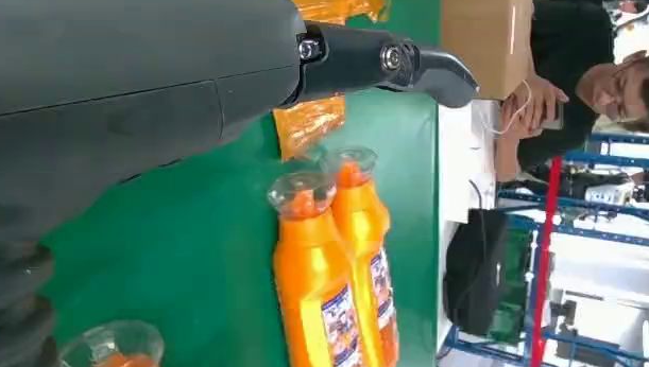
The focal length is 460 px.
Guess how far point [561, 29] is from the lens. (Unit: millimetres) 1322 mm
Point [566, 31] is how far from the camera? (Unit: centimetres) 131.6 cm
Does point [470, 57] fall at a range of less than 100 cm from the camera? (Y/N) Y
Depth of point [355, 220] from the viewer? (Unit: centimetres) 47.4 cm
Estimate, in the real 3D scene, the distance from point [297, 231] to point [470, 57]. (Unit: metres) 0.503 m
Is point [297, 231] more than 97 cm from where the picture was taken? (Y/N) N
